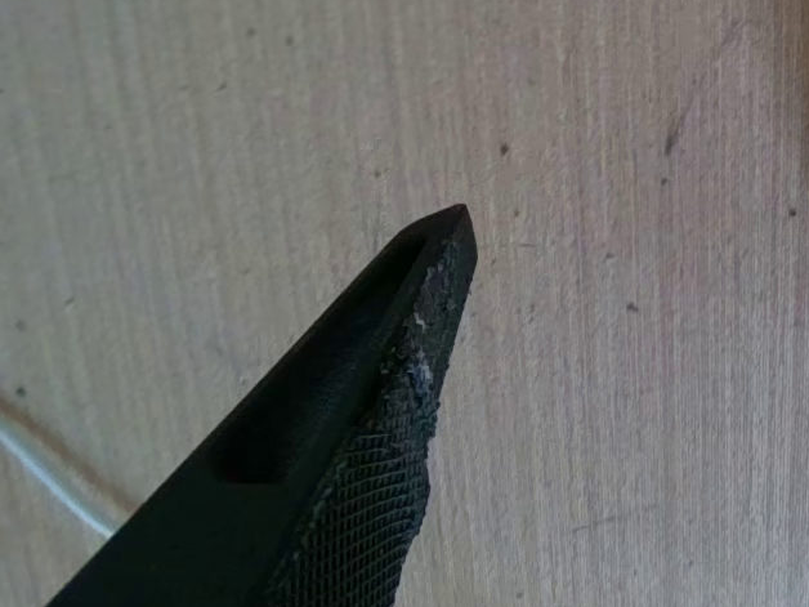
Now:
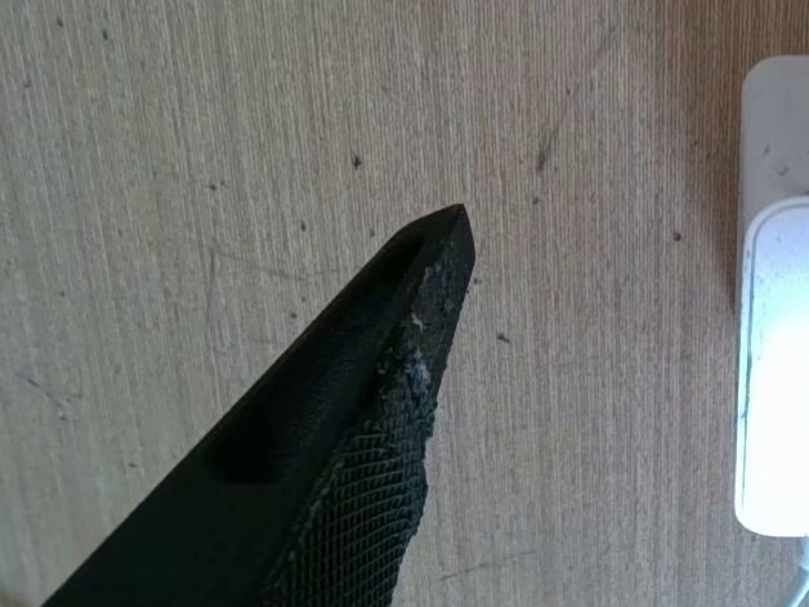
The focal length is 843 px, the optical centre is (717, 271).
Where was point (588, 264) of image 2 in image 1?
[709, 239]
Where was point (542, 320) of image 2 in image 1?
[668, 291]
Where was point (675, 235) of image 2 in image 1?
[791, 211]
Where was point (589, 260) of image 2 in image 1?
[711, 236]
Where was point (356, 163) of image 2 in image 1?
[503, 150]
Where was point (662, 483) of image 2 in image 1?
[775, 442]
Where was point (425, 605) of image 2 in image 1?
[557, 555]
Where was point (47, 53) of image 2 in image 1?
[240, 59]
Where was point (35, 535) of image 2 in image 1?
hidden
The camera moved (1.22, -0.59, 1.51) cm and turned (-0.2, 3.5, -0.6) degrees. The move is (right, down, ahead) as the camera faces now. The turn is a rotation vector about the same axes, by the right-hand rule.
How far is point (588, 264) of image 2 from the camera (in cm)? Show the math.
Match in image 1: (709, 239)
Lens distortion: small
Without the rotation = (709, 239) rotated by (0.2, -3.5, 0.6) degrees = (658, 236)
Disparity in x = 658 - 588 = 70 px
Pixels from centre = 658 - 717 = -59 px
Depth = (focal length * move right - pixels from centre * move ahead) / disparity = (843 * 1.22 - (-59) * 1.51) / 70 = (1028.46 - (-89.09)) / 70 = 1117.55 / 70 = 16.0 cm
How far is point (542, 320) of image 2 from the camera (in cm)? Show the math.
Match in image 1: (668, 291)
Lens distortion: small
Without the rotation = (668, 291) rotated by (0.2, -3.5, 0.6) degrees = (616, 287)
Disparity in x = 616 - 542 = 74 px
Pixels from centre = 616 - 717 = -101 px
Depth = (focal length * move right - pixels from centre * move ahead) / disparity = (843 * 1.22 - (-101) * 1.51) / 74 = (1028.46 - (-152.51)) / 74 = 1180.97 / 74 = 16.0 cm
